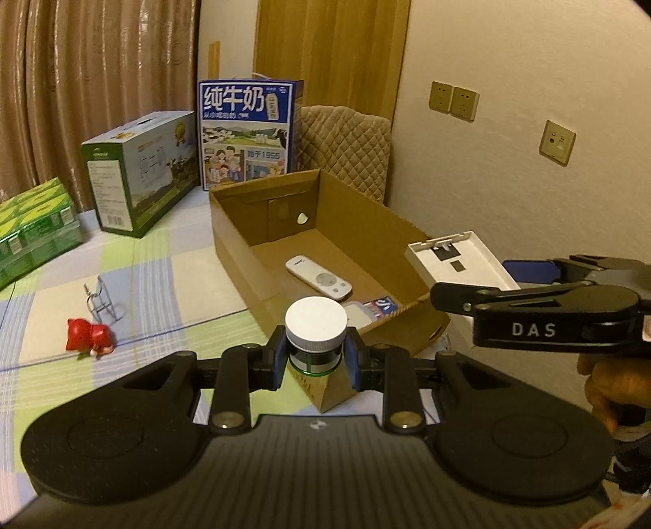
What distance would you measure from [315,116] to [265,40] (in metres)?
0.250

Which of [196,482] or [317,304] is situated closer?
[196,482]

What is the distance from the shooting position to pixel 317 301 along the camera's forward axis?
151 mm

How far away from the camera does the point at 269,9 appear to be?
545mm

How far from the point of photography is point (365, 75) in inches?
31.17

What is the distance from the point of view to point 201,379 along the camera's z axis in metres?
0.093

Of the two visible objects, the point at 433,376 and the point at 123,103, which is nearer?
the point at 433,376

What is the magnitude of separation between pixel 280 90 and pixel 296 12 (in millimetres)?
281

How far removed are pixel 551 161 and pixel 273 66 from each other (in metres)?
0.725

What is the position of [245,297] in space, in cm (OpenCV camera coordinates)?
(-9.9, 5.2, 41.1)

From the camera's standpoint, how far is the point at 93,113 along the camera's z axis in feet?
3.320

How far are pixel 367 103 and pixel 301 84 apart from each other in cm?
34.4

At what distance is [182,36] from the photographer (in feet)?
3.386

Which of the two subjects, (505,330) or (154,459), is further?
(505,330)

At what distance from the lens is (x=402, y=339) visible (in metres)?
0.309

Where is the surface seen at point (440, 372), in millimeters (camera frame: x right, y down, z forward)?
(39, 36, 87)

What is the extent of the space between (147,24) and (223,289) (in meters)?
1.317

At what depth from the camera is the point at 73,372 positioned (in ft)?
0.942

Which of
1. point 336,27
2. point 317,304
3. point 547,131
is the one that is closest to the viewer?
point 317,304

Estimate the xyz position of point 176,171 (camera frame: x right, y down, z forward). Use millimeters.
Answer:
(-324, -201, 624)

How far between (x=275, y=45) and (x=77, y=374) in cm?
78.6

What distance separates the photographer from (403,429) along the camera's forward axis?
0.189 feet

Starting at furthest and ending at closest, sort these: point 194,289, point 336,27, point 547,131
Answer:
point 336,27
point 547,131
point 194,289
